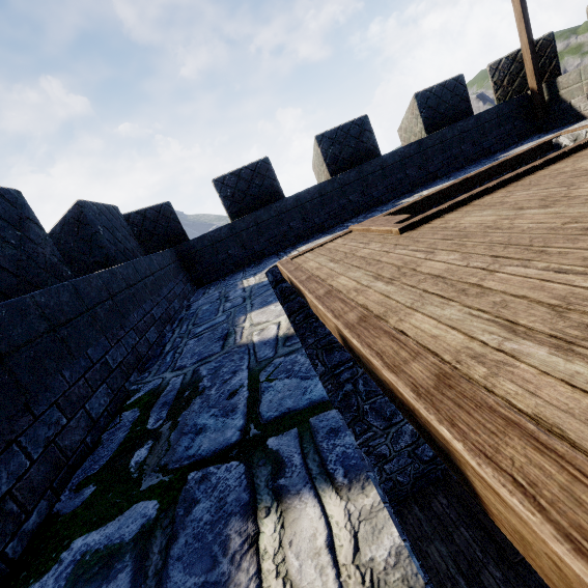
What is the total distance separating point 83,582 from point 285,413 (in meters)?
0.91

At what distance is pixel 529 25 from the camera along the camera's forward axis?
6832 millimetres

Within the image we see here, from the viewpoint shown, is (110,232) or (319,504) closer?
(319,504)

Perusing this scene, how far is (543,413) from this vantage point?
1.00 metres

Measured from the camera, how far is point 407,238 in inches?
149

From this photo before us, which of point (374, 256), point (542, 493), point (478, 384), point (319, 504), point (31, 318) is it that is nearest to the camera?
point (542, 493)

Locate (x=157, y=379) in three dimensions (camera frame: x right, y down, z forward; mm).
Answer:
(-1157, 719, 2866)

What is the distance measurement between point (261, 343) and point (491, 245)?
6.25 ft

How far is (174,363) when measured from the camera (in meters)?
3.06

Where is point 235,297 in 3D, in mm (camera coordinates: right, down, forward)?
(-818, 40, 4750)

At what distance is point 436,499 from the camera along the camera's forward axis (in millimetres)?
7080

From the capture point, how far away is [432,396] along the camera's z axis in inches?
47.9

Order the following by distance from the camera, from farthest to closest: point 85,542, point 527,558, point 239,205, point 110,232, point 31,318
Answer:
point 239,205 > point 110,232 > point 31,318 > point 85,542 > point 527,558

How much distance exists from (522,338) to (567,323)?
0.18m

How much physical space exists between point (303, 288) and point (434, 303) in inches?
65.2

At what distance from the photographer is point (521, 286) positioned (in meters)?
1.74

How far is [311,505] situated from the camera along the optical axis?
3.48ft

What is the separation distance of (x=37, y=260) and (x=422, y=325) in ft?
10.5

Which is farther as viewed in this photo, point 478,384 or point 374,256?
point 374,256

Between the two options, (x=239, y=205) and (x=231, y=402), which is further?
(x=239, y=205)

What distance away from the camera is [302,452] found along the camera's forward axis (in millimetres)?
1298

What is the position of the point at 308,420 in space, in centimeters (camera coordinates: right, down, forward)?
(7, 56, 146)

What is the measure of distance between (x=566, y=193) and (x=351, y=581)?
11.3 feet
